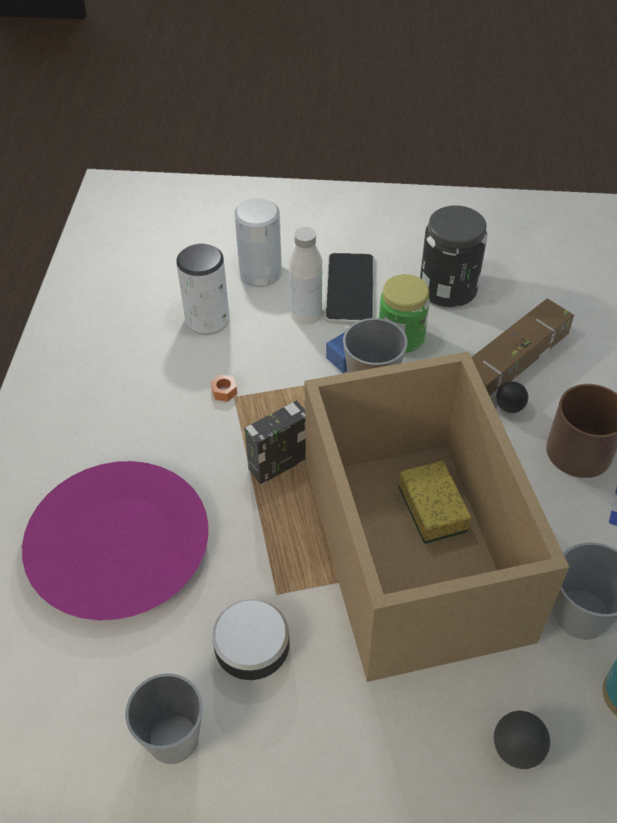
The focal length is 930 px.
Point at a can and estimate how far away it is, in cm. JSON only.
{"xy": [251, 639], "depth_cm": 101.6}
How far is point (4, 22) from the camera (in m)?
3.220
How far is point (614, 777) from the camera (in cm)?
95.3
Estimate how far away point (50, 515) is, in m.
1.145
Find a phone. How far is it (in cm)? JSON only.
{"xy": [349, 288], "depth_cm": 141.0}
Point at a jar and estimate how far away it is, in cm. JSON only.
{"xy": [406, 307], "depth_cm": 126.0}
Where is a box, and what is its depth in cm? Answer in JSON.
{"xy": [276, 442], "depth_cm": 114.4}
